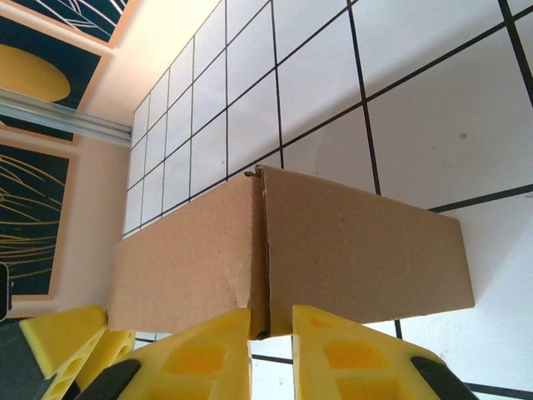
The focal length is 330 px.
State the distance between the gripper fingertips and the box near [276, 239]. Tell me briefly. I estimate 0.024 m.
